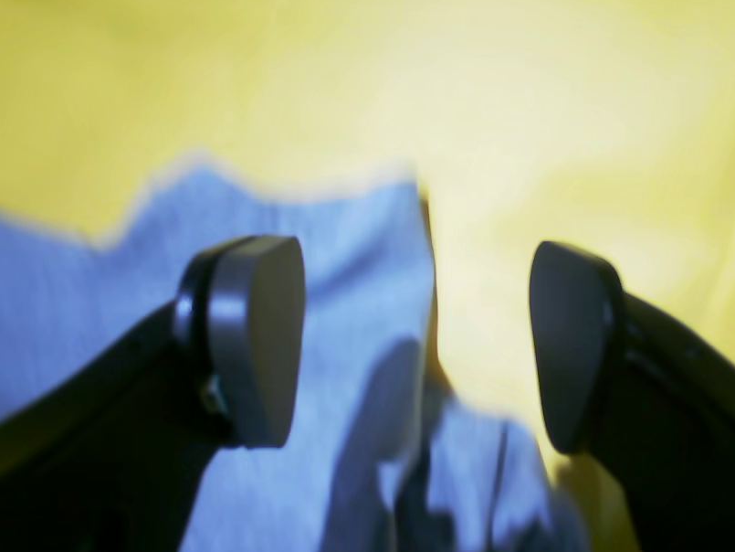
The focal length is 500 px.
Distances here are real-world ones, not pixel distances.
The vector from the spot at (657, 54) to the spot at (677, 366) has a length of 233 millimeters.
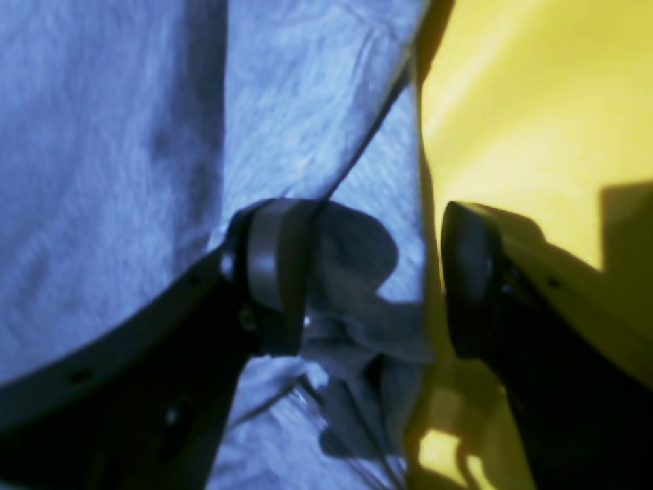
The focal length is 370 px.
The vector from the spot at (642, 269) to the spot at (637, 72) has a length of 50 millimeters.
